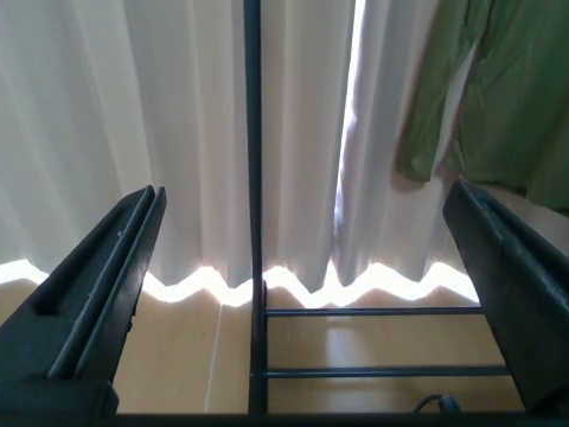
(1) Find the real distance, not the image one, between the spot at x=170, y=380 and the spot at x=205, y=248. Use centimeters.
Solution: I'd say 33.1 cm.
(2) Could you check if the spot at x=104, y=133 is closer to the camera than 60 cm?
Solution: No.
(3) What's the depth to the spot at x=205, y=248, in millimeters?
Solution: The depth is 1019 mm.
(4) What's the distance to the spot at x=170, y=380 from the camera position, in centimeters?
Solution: 84.5 cm or so.
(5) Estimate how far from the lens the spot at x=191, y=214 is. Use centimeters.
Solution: 93.4 cm.
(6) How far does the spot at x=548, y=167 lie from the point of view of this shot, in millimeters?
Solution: The spot at x=548, y=167 sits about 664 mm away.
